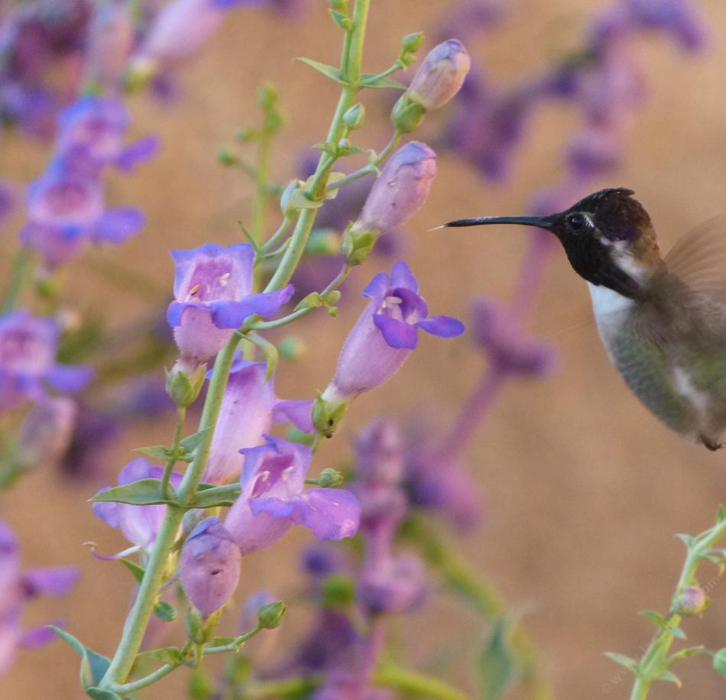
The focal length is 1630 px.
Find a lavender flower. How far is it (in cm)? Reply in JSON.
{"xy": [385, 335], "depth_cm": 27.1}
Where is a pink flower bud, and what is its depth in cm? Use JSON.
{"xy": [209, 566], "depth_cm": 25.7}
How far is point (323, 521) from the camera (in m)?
0.263
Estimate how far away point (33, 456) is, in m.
0.394
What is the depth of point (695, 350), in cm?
34.8
